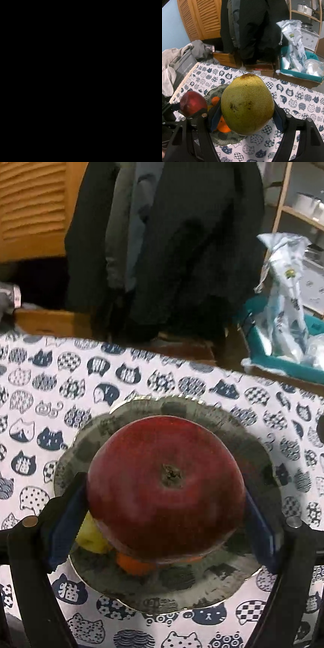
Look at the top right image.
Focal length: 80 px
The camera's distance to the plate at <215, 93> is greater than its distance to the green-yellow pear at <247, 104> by 29 cm.
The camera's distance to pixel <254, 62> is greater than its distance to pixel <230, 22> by 40 cm.
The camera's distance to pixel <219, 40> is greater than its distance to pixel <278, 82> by 53 cm.
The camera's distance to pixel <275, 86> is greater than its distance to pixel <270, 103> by 22 cm.
